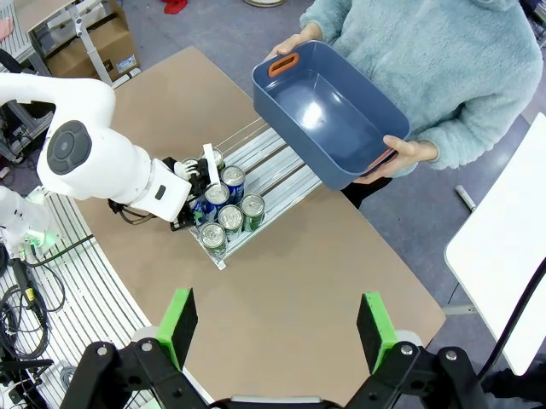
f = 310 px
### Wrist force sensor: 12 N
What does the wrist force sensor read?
12 N

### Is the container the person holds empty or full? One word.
Empty

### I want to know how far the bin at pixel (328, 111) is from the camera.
~63cm

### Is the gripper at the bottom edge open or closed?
Open

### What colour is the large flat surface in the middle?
Brown or tan

